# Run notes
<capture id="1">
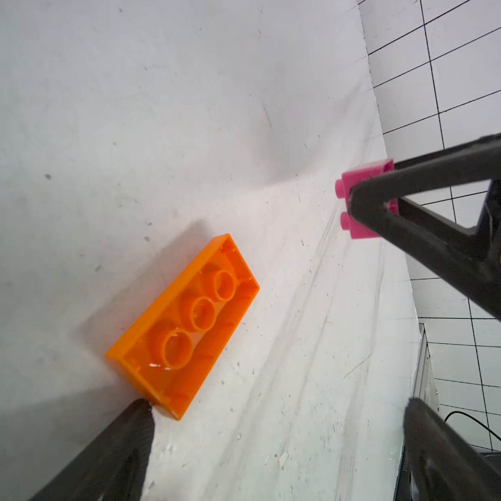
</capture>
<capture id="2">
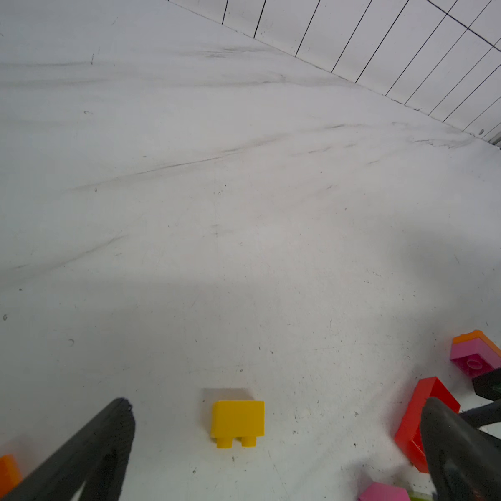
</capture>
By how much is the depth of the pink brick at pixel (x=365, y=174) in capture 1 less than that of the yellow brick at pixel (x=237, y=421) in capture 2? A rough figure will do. 4 centimeters
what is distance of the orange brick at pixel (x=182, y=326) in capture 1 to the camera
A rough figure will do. Approximately 10 centimeters
